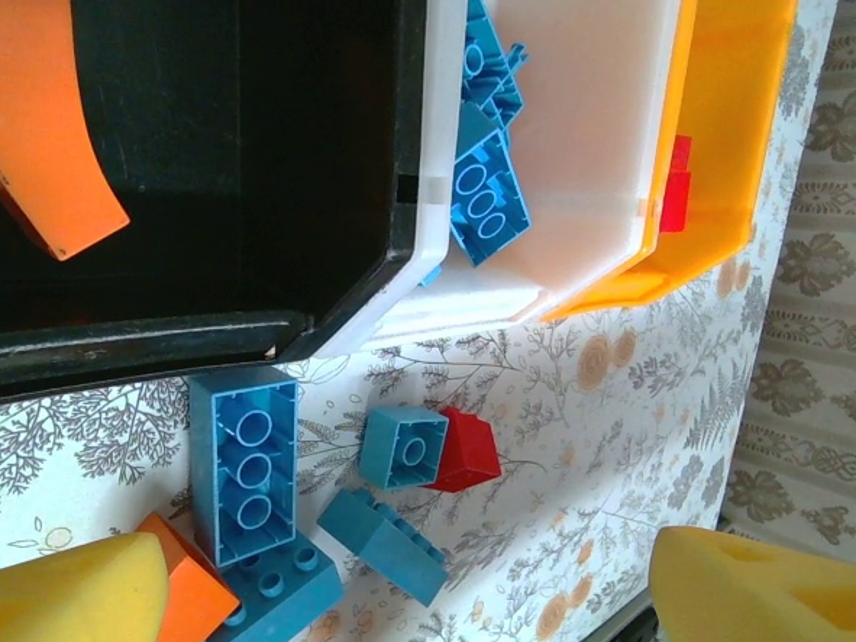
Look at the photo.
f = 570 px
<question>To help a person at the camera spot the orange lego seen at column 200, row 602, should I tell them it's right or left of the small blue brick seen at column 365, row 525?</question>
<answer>Left</answer>
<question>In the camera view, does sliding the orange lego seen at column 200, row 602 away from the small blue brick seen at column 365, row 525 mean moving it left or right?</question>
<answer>Left</answer>
